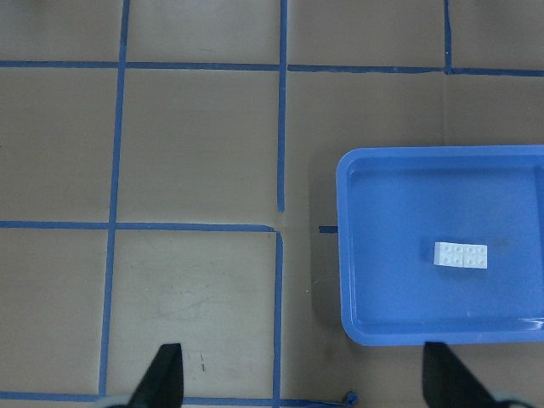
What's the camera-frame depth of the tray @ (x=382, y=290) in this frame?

21.7 in

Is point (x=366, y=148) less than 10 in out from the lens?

no

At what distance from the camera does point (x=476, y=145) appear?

22.6 in

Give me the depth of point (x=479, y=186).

22.2 in

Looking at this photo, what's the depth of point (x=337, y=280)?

21.9 in

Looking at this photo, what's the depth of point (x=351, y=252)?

21.9 in

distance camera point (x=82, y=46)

23.4 in

